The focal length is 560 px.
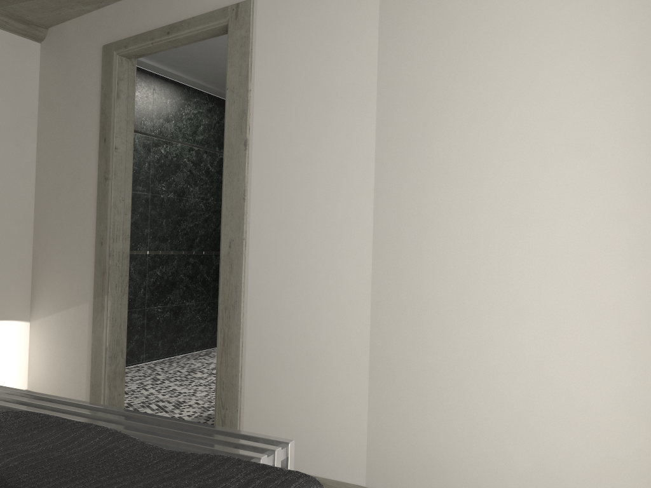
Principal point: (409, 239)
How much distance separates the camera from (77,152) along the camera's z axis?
399cm

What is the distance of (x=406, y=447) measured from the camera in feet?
8.49

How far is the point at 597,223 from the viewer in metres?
2.15

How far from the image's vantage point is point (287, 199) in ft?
9.60

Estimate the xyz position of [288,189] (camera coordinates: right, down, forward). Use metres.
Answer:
(-0.63, -0.26, 2.92)

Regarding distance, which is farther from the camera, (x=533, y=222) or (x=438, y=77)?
(x=438, y=77)

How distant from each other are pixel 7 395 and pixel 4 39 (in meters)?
3.19

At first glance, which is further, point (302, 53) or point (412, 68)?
point (302, 53)

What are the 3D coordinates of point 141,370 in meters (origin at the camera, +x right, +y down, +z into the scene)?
(-2.42, 1.18, 5.02)

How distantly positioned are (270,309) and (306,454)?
767 mm

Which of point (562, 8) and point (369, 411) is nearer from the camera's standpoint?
point (562, 8)

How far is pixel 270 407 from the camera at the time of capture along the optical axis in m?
2.93

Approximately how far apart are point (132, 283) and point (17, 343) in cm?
110

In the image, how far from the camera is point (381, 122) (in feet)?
8.92

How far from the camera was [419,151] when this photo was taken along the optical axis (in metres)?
2.60

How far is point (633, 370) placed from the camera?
2066 millimetres

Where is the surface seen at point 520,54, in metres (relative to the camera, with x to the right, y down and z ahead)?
(0.47, -0.78, 2.34)

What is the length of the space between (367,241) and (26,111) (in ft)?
10.7

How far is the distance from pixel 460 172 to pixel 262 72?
4.27 ft

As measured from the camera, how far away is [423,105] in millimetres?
2592

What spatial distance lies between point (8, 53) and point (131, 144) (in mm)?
1296

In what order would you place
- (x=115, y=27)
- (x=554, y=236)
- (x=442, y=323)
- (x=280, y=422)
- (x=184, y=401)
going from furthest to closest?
1. (x=184, y=401)
2. (x=115, y=27)
3. (x=280, y=422)
4. (x=442, y=323)
5. (x=554, y=236)

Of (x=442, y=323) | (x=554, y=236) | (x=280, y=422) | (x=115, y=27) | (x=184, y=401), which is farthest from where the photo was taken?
(x=184, y=401)
